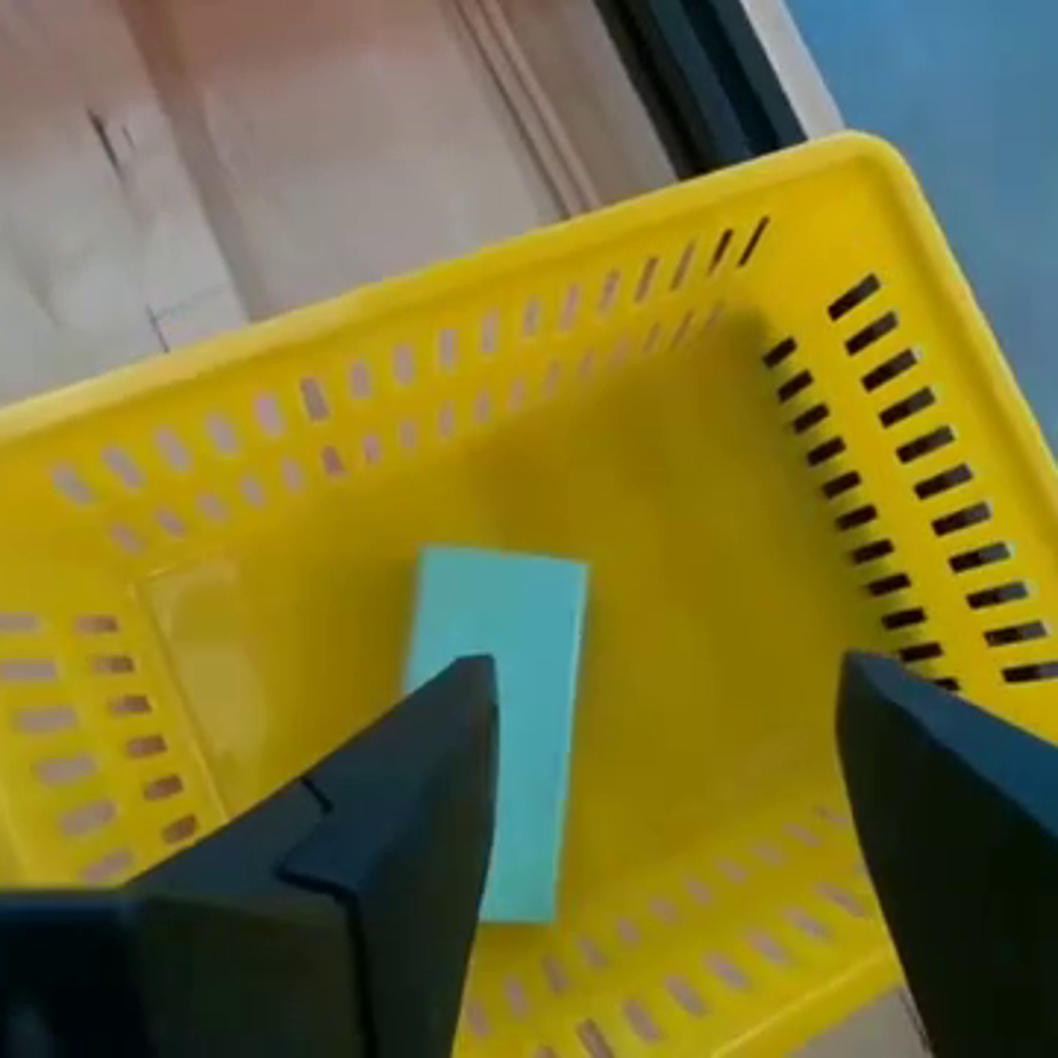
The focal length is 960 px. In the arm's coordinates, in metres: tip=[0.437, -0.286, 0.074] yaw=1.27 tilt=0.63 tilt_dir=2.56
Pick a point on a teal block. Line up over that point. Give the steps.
Teal block: pixel (501, 601)
Where the gripper would land: (581, 720)
Gap right in the image ≈ -0.014 m
Gap up in the image ≈ 0.020 m
Image right, in the arm's axes = (cos(yaw), sin(yaw)) = (cos(1.27), sin(1.27)) = (0.296, 0.955)
Image up, in the arm's axes = (-sin(yaw), cos(yaw)) = (-0.955, 0.296)
Move = gap right · image right + gap up · image up = -0.014 · (0.296, 0.955) + 0.020 · (-0.955, 0.296) = (-0.023, -0.007) m
New position = tip + move = (0.437, -0.286) + (-0.023, -0.007) = (0.414, -0.293) m
Length of the move = √((-0.023)² + (-0.007)²) = 0.024 m
Lined up already (within 0.02 m)? 0.024 ≥ 0.02, so no
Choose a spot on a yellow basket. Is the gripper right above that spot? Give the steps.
Yellow basket: pixel (683, 395)
Where the gripper would land: (581, 720)
Gap right in the image ≈ 0.023 m
Gap up in the image ≈ 0.067 m
Image right, in the arm's axes = (cos(yaw), sin(yaw)) = (cos(1.27), sin(1.27)) = (0.296, 0.955)
Image up, in the arm's axes = (-sin(yaw), cos(yaw)) = (-0.955, 0.296)
Move = gap right · image right + gap up · image up = 0.023 · (0.296, 0.955) + 0.067 · (-0.955, 0.296) = (-0.057, 0.042) m
New position = tip + move = (0.437, -0.286) + (-0.057, 0.042) = (0.380, -0.244) m
Length of the move = √((-0.057)² + 0.042²) = 0.071 m
Lined up (within 0.02 m)? 0.071 ≥ 0.02, so no
